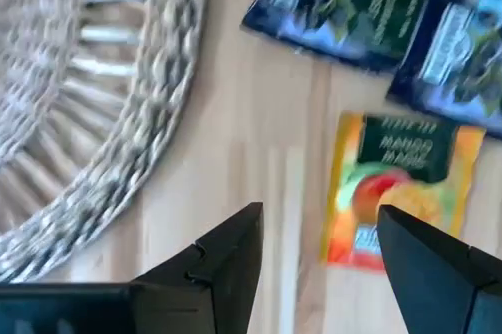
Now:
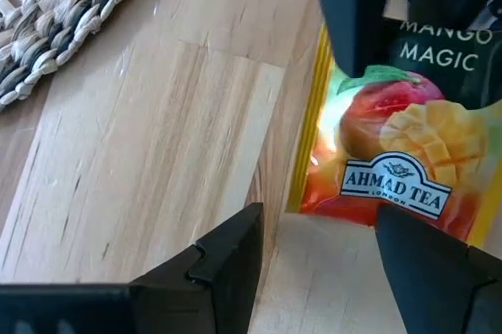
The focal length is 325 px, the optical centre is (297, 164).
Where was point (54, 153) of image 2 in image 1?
[159, 238]
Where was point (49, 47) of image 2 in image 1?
[135, 169]
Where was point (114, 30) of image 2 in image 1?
[176, 145]
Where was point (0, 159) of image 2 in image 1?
[123, 250]
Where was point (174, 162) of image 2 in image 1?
hidden
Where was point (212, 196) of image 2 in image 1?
[275, 246]
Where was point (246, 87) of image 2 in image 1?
[280, 167]
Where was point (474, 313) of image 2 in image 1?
on the gripper
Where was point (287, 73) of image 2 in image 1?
[307, 151]
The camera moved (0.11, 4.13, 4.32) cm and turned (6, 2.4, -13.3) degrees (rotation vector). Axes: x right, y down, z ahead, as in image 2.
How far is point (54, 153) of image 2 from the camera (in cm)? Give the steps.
Match in image 1: (159, 238)
Lens distortion: small
Without the rotation = (159, 238) rotated by (-6, -2.4, 13.3) degrees = (121, 239)
Shift in y = 239 - 153 = 86 px
Pixels from centre = 239 - 164 = 75 px
Depth = (focal length · move down - pixels from centre · move ahead) / shift = (325 · 4.13 - 75 · 4.32) / 86 = (1342.25 - 324) / 86 = 1018.25 / 86 = 11.8 cm
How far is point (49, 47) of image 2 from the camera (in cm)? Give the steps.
Match in image 1: (135, 169)
Lens distortion: small
Without the rotation = (135, 169) rotated by (-6, -2.4, 13.3) degrees = (117, 163)
Shift in y = 163 - 47 = 116 px
Pixels from centre = 163 - 164 = -1 px
Depth = (focal length · move down - pixels from centre · move ahead) / shift = (325 · 4.13 - (-1) · 4.32) / 116 = (1342.25 - (-4.32)) / 116 = 1346.57 / 116 = 11.6 cm
